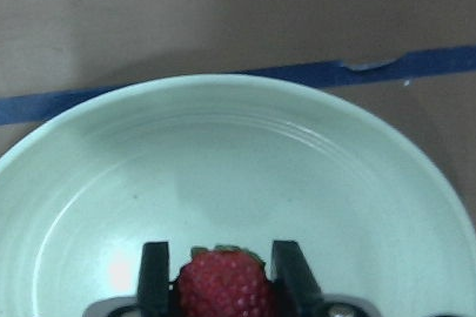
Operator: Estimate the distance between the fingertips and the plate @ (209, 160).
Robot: 49 mm
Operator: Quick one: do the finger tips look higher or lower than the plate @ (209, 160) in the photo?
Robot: lower
